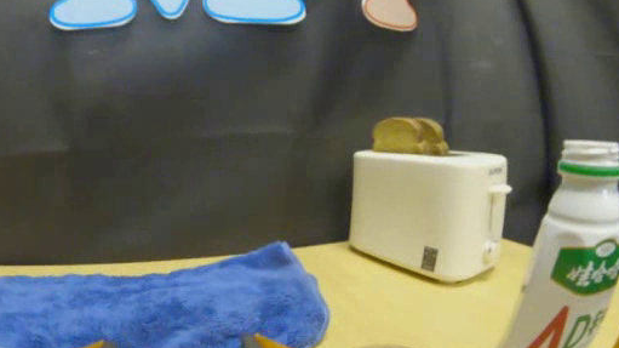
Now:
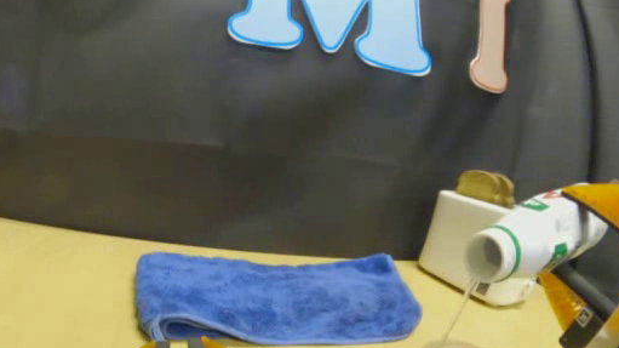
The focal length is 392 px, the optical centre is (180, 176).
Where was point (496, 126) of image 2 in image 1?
[414, 69]
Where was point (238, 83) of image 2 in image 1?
[72, 74]
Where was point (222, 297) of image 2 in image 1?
[43, 322]
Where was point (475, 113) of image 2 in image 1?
[382, 57]
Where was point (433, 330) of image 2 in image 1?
[356, 333]
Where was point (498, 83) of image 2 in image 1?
[404, 19]
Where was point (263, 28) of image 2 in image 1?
[89, 9]
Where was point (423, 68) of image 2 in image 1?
[295, 14]
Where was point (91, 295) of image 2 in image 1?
out of view
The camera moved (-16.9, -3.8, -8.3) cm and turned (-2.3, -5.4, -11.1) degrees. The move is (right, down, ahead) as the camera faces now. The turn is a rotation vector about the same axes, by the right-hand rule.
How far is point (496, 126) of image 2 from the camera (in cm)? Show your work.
Match in image 1: (414, 69)
Lens distortion: too large to triangulate
Depth ≈ 66.4 cm
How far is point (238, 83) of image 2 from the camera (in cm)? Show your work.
Match in image 1: (72, 74)
Lens distortion: too large to triangulate
Depth ≈ 64.1 cm
